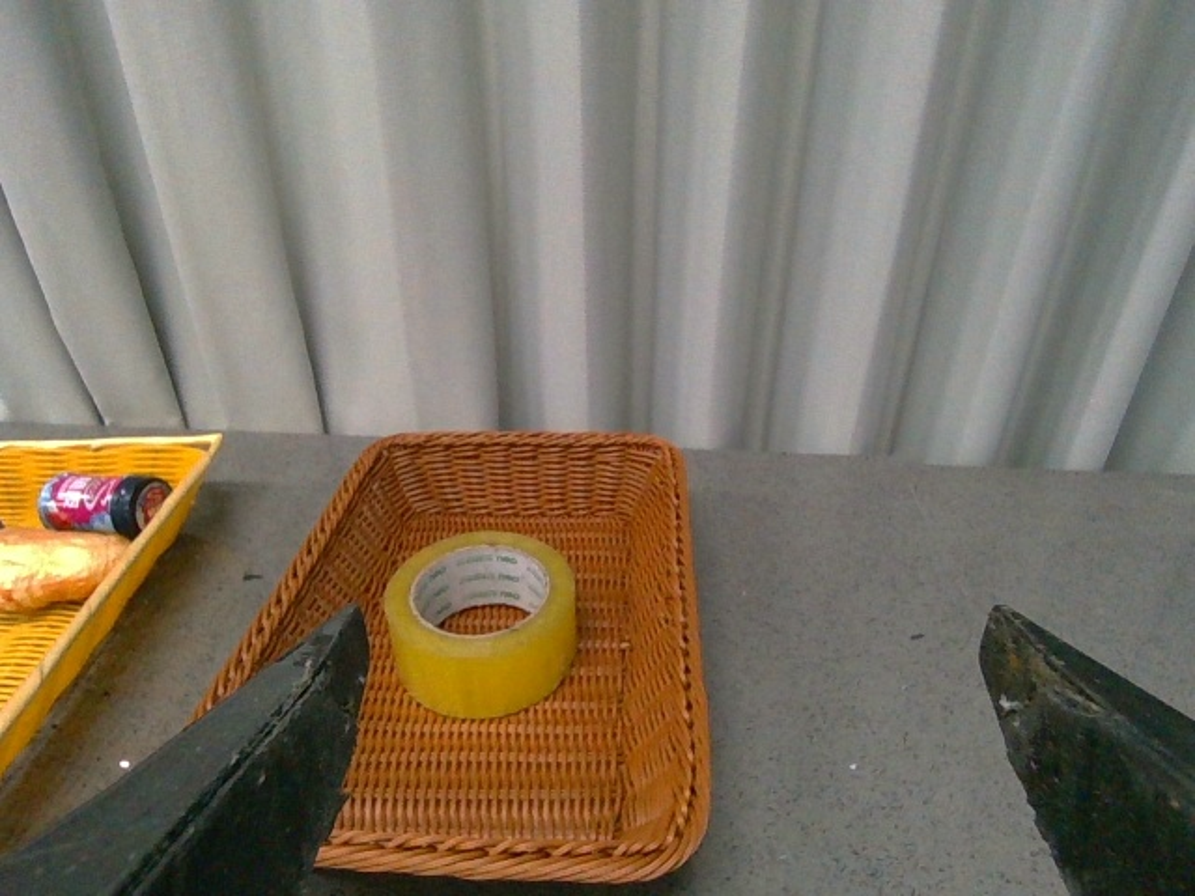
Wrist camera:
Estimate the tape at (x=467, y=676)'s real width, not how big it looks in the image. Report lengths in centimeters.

Around 10.2 centimeters across.

